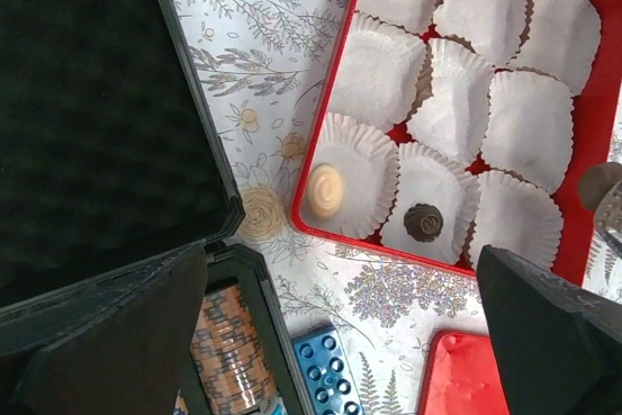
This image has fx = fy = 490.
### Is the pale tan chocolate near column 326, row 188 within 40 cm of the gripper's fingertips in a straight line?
yes

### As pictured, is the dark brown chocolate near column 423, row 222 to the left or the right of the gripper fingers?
right

